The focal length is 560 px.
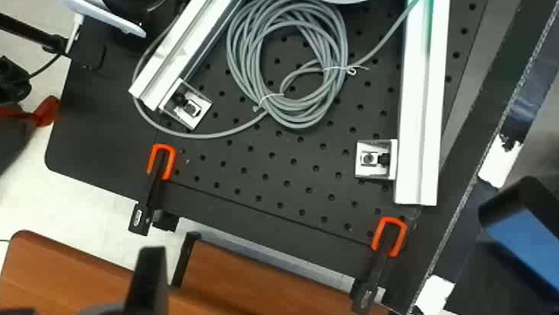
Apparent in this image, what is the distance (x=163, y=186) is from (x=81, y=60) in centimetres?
18.7

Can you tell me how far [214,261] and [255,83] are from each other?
0.362 meters

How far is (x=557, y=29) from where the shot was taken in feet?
1.945

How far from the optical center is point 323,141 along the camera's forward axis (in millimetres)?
623

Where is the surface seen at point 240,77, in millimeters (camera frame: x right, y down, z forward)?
(-44, -89, 629)

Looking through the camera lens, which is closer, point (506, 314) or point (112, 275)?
point (506, 314)

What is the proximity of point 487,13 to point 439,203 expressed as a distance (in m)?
0.198

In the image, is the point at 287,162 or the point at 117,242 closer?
the point at 287,162

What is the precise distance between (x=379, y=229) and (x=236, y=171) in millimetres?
170

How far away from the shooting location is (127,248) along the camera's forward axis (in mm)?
1472

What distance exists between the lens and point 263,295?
2.821 feet

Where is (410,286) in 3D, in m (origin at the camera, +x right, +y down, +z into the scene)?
(0.138, 0.138, 0.599)

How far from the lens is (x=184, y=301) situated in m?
0.619

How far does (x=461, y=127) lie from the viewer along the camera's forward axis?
611 mm

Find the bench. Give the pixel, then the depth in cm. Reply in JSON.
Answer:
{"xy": [43, 272], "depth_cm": 65.1}

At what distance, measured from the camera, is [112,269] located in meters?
0.643

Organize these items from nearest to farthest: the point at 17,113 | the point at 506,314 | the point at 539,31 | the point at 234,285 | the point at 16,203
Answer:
the point at 506,314, the point at 539,31, the point at 234,285, the point at 17,113, the point at 16,203

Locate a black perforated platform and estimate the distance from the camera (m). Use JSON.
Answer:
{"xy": [264, 179], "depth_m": 0.631}

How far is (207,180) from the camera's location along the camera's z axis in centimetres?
64.2

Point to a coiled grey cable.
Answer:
[248, 54]
